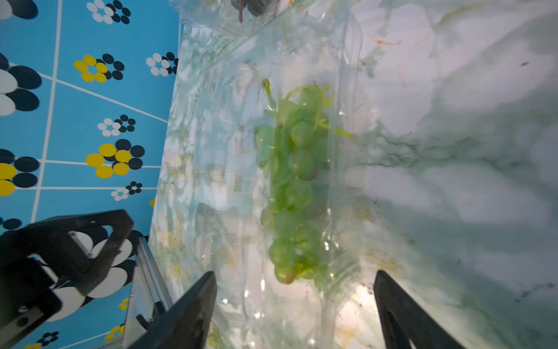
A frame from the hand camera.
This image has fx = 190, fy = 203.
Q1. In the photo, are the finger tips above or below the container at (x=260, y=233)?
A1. Below.

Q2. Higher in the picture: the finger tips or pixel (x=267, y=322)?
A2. The finger tips.

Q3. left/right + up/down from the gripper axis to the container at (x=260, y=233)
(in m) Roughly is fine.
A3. 0.03 metres left; 0.06 metres down.

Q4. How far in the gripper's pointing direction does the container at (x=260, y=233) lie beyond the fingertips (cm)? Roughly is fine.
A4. Approximately 9 centimetres.

